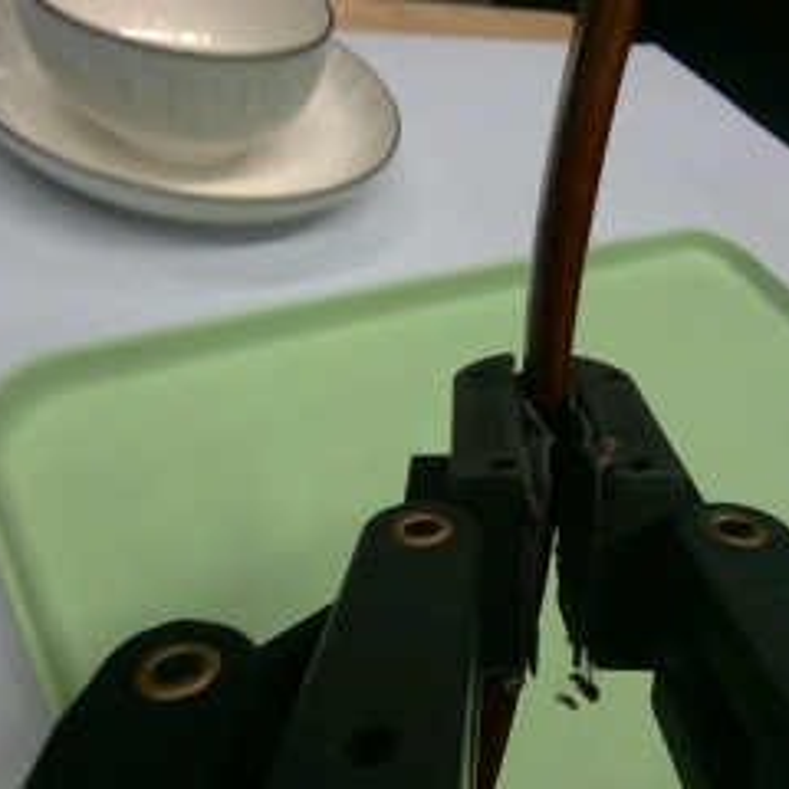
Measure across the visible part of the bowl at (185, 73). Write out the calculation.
Real span: about 9.3 cm
Edge pixels: (54, 82), (317, 82)
Span in the image = 317 - 54 = 263 px
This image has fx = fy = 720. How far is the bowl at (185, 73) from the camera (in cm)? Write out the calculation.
Distance = focal length * real span / span in the image = 720 * 9.3 / 263 = 25.5 cm
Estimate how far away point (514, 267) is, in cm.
32.2
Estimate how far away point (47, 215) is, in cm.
26.9
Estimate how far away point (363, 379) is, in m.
0.262
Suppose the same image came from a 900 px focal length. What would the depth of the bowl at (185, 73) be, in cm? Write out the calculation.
Distance = focal length * real span / span in the image = 900 * 9.3 / 263 = 31.8 cm
